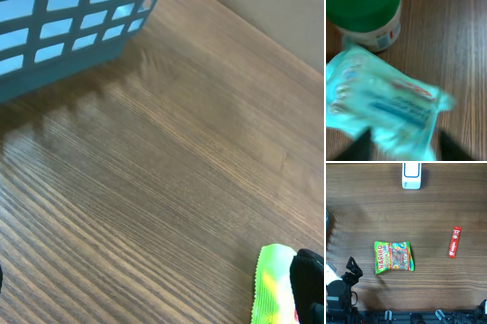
wrist cam: the Haribo bag located at column 274, row 284 above or below the jaws' center line, how far
Report lengths in millimeters. down: 117 millimeters
The Haribo bag located at column 274, row 284 is how far from the camera, in millimeters? 231 millimeters
